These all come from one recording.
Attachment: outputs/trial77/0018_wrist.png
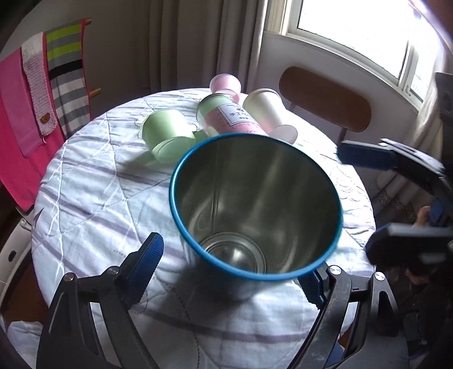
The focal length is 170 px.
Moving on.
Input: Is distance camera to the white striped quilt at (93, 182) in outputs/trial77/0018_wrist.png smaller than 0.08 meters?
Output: no
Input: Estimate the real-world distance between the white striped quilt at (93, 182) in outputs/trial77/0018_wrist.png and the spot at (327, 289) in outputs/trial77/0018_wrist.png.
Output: The actual distance between the white striped quilt at (93, 182) in outputs/trial77/0018_wrist.png and the spot at (327, 289) in outputs/trial77/0018_wrist.png is close to 0.249 meters.
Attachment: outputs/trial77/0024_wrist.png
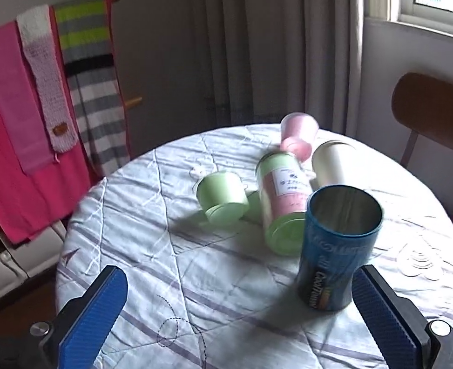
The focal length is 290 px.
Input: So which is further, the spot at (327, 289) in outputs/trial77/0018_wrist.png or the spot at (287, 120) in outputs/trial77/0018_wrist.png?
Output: Between the spot at (287, 120) in outputs/trial77/0018_wrist.png and the spot at (327, 289) in outputs/trial77/0018_wrist.png, the one that lies farther from the camera is the spot at (287, 120) in outputs/trial77/0018_wrist.png.
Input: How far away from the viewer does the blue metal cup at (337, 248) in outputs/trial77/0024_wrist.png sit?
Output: Seen from the camera, the blue metal cup at (337, 248) in outputs/trial77/0024_wrist.png lies at a depth of 0.197 meters.
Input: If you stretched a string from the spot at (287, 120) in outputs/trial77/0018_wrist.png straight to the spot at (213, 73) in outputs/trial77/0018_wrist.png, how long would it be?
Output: From the spot at (287, 120) in outputs/trial77/0018_wrist.png to the spot at (213, 73) in outputs/trial77/0018_wrist.png it is 0.762 meters.
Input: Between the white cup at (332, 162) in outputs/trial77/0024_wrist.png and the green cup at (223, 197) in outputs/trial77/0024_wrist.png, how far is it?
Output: As the crow flies, the green cup at (223, 197) in outputs/trial77/0024_wrist.png to the white cup at (332, 162) in outputs/trial77/0024_wrist.png is 0.150 meters.
